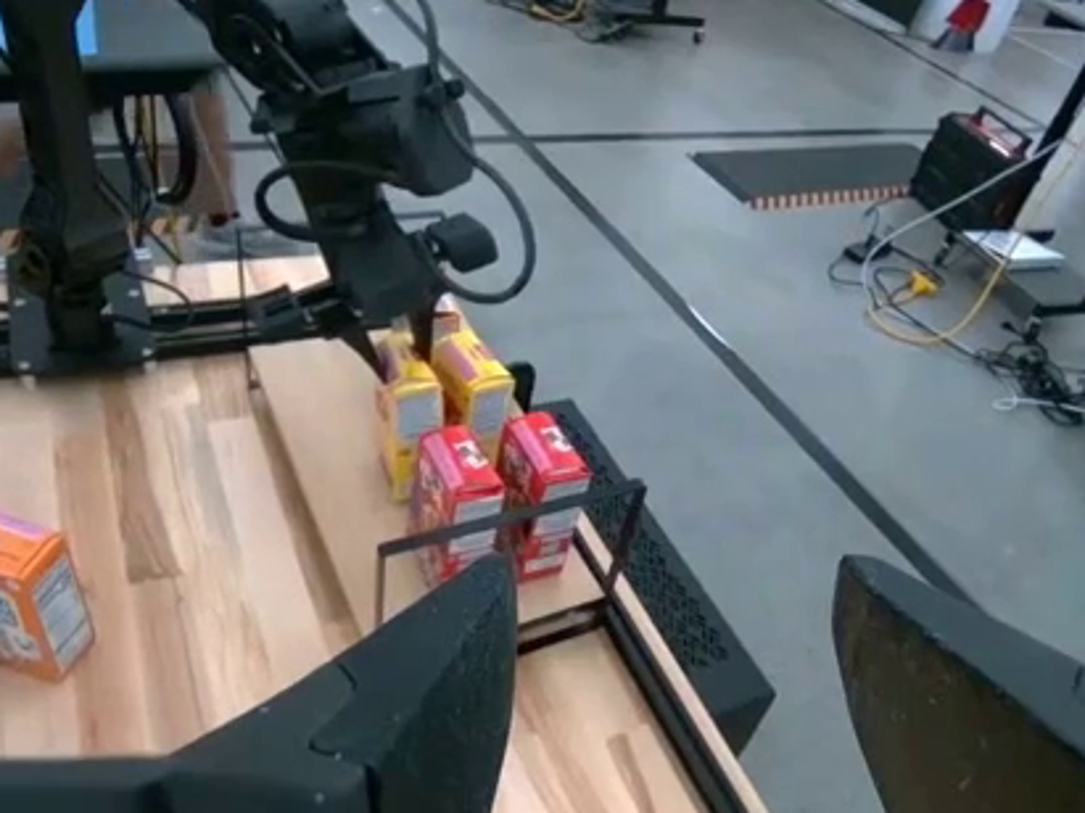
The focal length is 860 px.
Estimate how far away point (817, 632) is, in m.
1.910
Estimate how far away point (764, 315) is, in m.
2.905
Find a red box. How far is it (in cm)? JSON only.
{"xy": [545, 471], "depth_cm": 64.7}
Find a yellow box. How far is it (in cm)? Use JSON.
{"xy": [410, 391], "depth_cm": 67.5}
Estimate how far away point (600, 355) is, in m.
2.550
